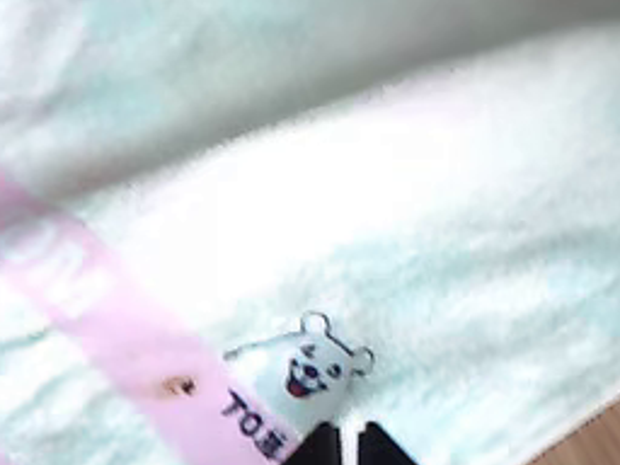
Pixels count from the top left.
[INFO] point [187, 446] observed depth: 26 centimeters
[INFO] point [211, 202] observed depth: 29 centimeters
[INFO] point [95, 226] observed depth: 29 centimeters
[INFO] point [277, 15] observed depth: 33 centimeters
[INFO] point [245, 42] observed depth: 33 centimeters
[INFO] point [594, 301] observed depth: 29 centimeters
